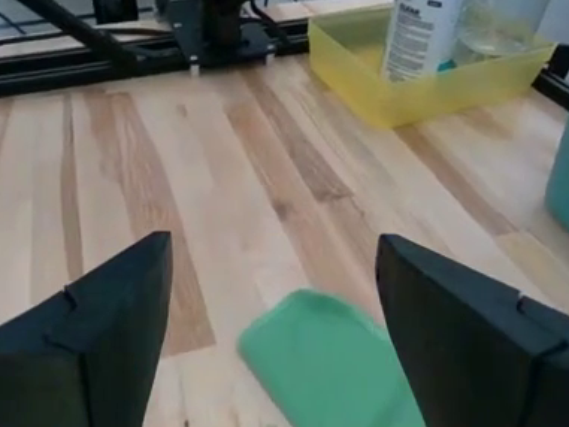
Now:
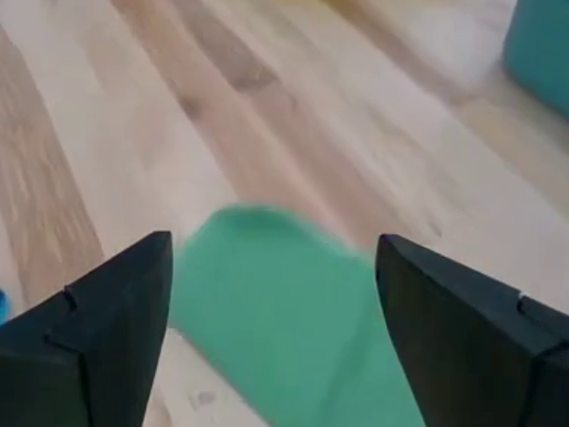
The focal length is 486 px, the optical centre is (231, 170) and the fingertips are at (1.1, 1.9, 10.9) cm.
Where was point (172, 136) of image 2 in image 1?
[263, 230]
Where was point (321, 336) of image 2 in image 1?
[361, 397]
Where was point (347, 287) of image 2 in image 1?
[385, 363]
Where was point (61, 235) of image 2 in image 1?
[179, 296]
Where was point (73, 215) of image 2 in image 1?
[189, 283]
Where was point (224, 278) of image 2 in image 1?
[293, 344]
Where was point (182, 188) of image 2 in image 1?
[268, 272]
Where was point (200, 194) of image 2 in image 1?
[281, 278]
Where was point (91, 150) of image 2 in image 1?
[204, 234]
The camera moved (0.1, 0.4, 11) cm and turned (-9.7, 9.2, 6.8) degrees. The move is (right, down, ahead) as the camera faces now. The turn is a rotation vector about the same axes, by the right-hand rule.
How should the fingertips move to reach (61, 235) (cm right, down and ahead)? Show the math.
Same point in image 1: (179, 296)
Lens distortion: small
Without the rotation = (179, 296) rotated by (9.7, -9.2, -6.8) degrees = (111, 223)
Shift in x = 111 - 61 = 50 px
Pixels from centre = 111 - 231 = -120 px
Depth = (focal length × move right - pixels from centre × move ahead) / shift = (486 × 0.1 - (-120) × 11) / 50 = (48.6 - (-1320)) / 50 = 1368.6 / 50 = 27.4 cm
Right of the camera = (x - centre x) × depth / focal length = (61 - 231) × 27.4 / 486 = -9.6 cm
Down from the camera = (y - centre y) × depth / focal length = (235 - 170) × 27.4 / 486 = 3.7 cm
Offset = (right, down, depth) - fingertips = (-9.6, 3.7, 27.4) - (1.1, 1.9, 10.9) = (-10.7, 1.8, 16.5) cm
Is that point where the fingertips would close? no
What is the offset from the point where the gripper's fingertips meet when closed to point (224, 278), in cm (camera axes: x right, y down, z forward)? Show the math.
Same point in image 1: (293, 344)
Lens distortion: small
Without the rotation = (293, 344) rotated by (9.7, -9.2, -6.8) degrees = (228, 251)
Shift in y = 251 - 278 = -27 px
Pixels from centre = 251 - 170 = 81 px
Depth = (focal length × move down - pixels from centre × move ahead) / shift = (486 × 0.4 - 81 × 11) / (-27) = (194.4 - 891) / (-27) = -696.6 / (-27) = 25.8 cm
Right of the camera = (x - centre x) × depth / focal length = (224 - 231) × 25.8 / 486 = -0.4 cm
Down from the camera = (y - centre y) × depth / focal length = (278 - 170) × 25.8 / 486 = 5.7 cm
Offset = (right, down, depth) - fingertips = (-0.4, 5.7, 25.8) - (1.1, 1.9, 10.9) = (-1.5, 3.8, 14.9) cm
Is that point where the fingertips would close? no
